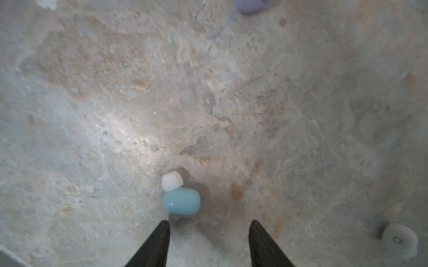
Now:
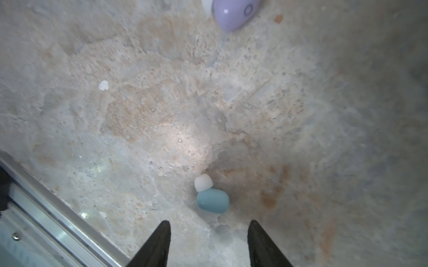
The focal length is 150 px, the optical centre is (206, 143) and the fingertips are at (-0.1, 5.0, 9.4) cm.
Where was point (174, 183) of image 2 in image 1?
[134, 164]
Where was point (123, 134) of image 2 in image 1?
[67, 83]
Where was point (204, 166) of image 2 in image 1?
[178, 149]
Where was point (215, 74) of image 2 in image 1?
[214, 50]
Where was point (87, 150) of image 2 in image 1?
out of view
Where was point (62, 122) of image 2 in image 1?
out of view
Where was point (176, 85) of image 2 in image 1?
[166, 45]
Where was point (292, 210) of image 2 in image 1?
[255, 203]
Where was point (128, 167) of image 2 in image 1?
[65, 133]
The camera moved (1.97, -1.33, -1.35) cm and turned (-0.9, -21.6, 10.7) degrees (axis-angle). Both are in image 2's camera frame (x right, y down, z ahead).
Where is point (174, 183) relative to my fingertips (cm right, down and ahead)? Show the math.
In image 1: (134, 164)
Lens distortion: small
Without the rotation = (134, 164) rotated by (0.9, 21.6, -10.7) degrees = (199, 167)
Disparity in x = 199 − 174 = 25 px
Pixels from centre = 199 − 206 = -7 px
Depth = (focal length × move right − pixels from centre × move ahead) ÷ disparity = (150 × 1.97 − (-7) × (-1.35)) ÷ 25 = (295.5 − 9.45) ÷ 25 = 286.05 ÷ 25 = 11.4 cm
Right of the camera ≈ -2.4 cm
Down from the camera ≈ 2.8 cm
From the fingertips = (right, down, depth) − fingertips = (-2.4, 2.8, 11.4) − (-0.1, 5.0, 9.4) = (-2.3, -2.2, 2.0) cm
Between the fingers? no
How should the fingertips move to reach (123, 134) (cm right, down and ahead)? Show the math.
In image 1: (67, 83)
Lens distortion: small, but non-square pixels can throw off triangulation
Depth by eye ≈ 11.6 cm
Right of the camera = (x − centre x) × depth ÷ focal length = (123 − 206) × 11.6 ÷ 150 = -6.4 cm
Down from the camera = (y − centre y) × depth ÷ focal length = (134 − 143) × 11.6 ÷ 150 = -0.7 cm
From the fingertips = (right, down, depth) − fingertips = (-6.4, -0.7, 11.6) − (-0.1, 5.0, 9.4) = (-6.3, -5.7, 2.2) cm
Between the fingers? no
